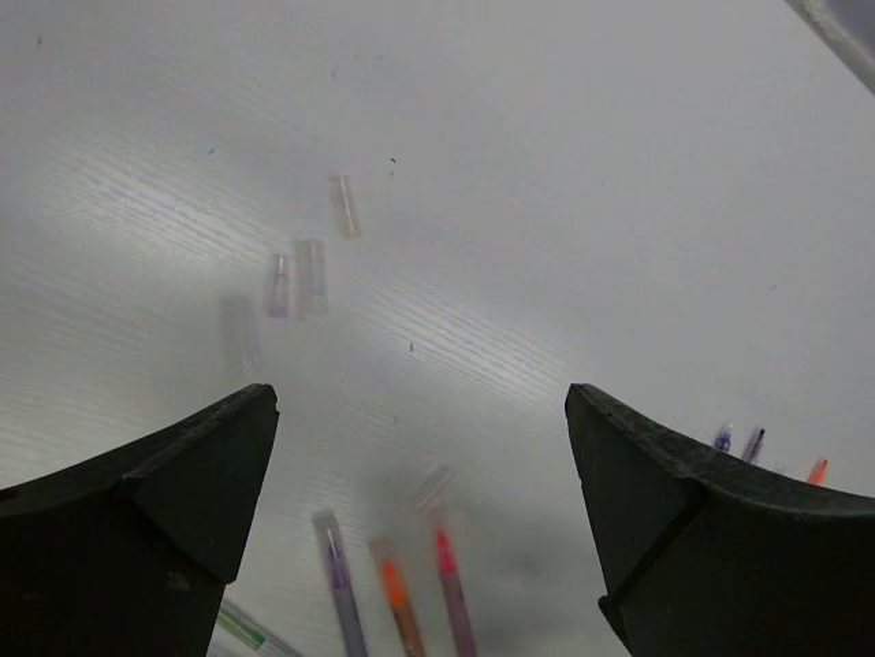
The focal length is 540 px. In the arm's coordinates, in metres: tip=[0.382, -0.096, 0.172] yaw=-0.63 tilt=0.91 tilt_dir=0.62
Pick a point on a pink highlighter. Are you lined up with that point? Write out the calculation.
Pink highlighter: at (427, 500)
Going straight down, the gripper lands at: (324, 354)
Offset right in the picture ≈ 0.061 m
Offset up in the picture ≈ -0.092 m
Picture right, in the arm's axes = (cos(yaw), sin(yaw)) = (cos(-0.63), sin(-0.63)) = (0.808, -0.589)
Picture up, in the arm's axes = (-sin(yaw), cos(yaw)) = (0.589, 0.808)
Move = offset right * picture right + offset up * picture up = 0.061 * (0.808, -0.589) + (-0.092) * (0.589, 0.808) = (-0.005, -0.110) m
New position = tip + move = (0.382, -0.096) + (-0.005, -0.110) = (0.377, -0.206) m
Length of the move = sqrt((-0.005)^2 + (-0.110)^2) = 0.110 m
Lined up (within 0.02 m)? 0.110 >= 0.02, so no
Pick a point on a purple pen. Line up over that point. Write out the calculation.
Purple pen: at (326, 526)
Going straight down, the gripper lands at: (324, 354)
Offset right in the picture ≈ 0.000 m
Offset up in the picture ≈ -0.098 m
Picture right, in the arm's axes = (cos(yaw), sin(yaw)) = (cos(-0.63), sin(-0.63)) = (0.808, -0.589)
Picture up, in the arm's axes = (-sin(yaw), cos(yaw)) = (0.589, 0.808)
Move = offset right * picture right + offset up * picture up = 0.000 * (0.808, -0.589) + (-0.098) * (0.589, 0.808) = (-0.058, -0.079) m
New position = tip + move = (0.382, -0.096) + (-0.058, -0.079) = (0.324, -0.175) m
Length of the move = sqrt((-0.058)^2 + (-0.079)^2) = 0.098 m
Lined up to begin with (within 0.02 m)? 0.098 >= 0.02, so no
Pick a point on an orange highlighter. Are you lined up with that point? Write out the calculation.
Orange highlighter: at (380, 548)
Going straight down, the gripper lands at: (324, 354)
Offset right in the picture ≈ 0.032 m
Offset up in the picture ≈ -0.117 m
Picture right, in the arm's axes = (cos(yaw), sin(yaw)) = (cos(-0.63), sin(-0.63)) = (0.808, -0.589)
Picture up, in the arm's axes = (-sin(yaw), cos(yaw)) = (0.589, 0.808)
Move = offset right * picture right + offset up * picture up = 0.032 * (0.808, -0.589) + (-0.117) * (0.589, 0.808) = (-0.043, -0.113) m
New position = tip + move = (0.382, -0.096) + (-0.043, -0.113) = (0.339, -0.209) m
Length of the move = sqrt((-0.043)^2 + (-0.113)^2) = 0.121 m
Lined up (within 0.02 m)? 0.121 >= 0.02, so no
